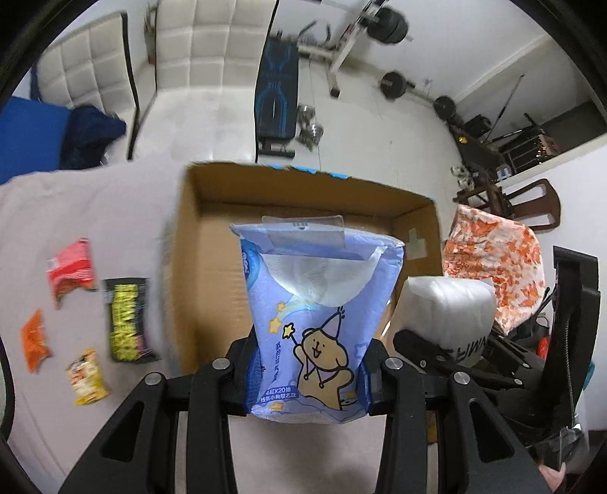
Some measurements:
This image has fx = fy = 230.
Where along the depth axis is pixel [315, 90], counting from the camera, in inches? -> about 54in
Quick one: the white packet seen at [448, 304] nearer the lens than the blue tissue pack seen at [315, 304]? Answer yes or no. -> no
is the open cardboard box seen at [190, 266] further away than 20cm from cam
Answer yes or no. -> yes
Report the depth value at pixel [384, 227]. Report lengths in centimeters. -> about 39cm
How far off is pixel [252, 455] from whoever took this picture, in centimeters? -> about 26cm
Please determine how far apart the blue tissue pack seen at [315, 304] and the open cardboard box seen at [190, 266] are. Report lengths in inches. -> about 8in
